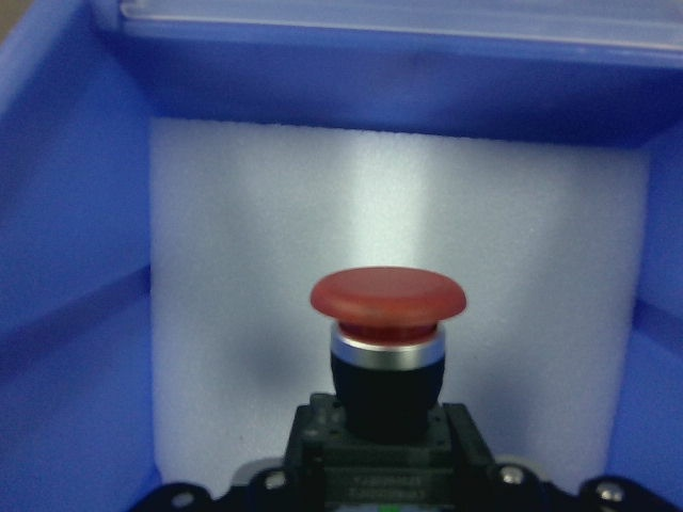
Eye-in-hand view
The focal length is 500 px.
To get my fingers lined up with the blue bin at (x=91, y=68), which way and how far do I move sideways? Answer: Left 0.08 metres
